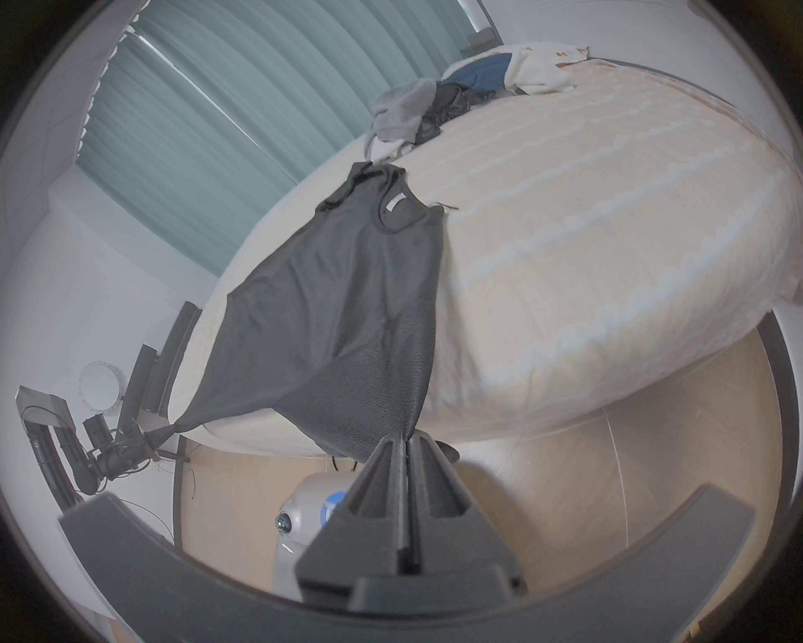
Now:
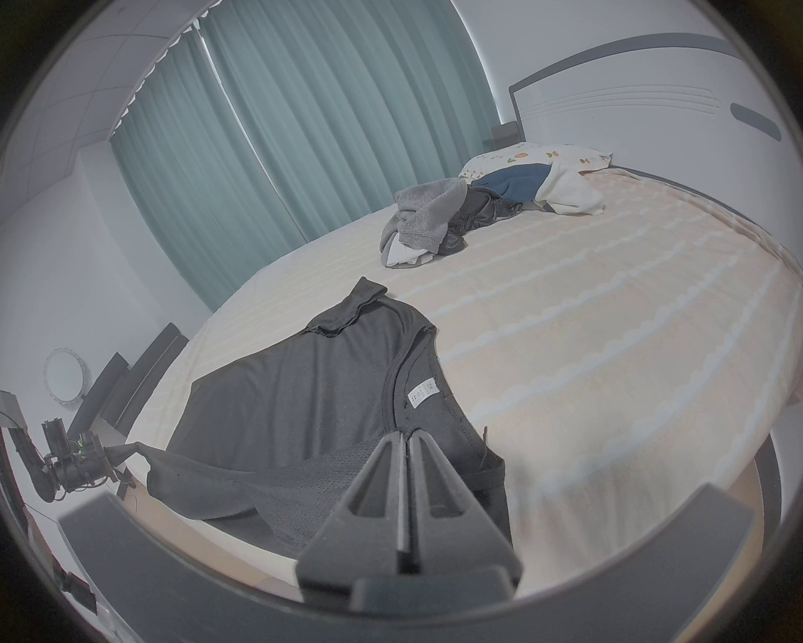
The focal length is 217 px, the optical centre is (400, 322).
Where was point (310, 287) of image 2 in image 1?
[307, 208]
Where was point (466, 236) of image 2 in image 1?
[441, 126]
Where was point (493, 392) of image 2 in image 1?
[462, 207]
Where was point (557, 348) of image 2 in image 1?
[518, 171]
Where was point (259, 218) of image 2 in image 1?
[245, 175]
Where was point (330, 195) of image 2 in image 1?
[310, 133]
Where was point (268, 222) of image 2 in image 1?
[255, 175]
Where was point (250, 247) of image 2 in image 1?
[244, 206]
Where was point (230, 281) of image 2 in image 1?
[232, 245]
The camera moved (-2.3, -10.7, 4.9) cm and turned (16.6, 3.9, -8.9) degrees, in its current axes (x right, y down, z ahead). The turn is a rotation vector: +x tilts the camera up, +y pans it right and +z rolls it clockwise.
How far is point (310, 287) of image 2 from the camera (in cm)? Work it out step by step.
In image 1: (307, 208)
Lens distortion: too large to triangulate
Depth ≈ 59.0 cm
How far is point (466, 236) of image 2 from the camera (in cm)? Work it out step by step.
In image 1: (441, 126)
Lens distortion: too large to triangulate
Depth ≈ 45.4 cm
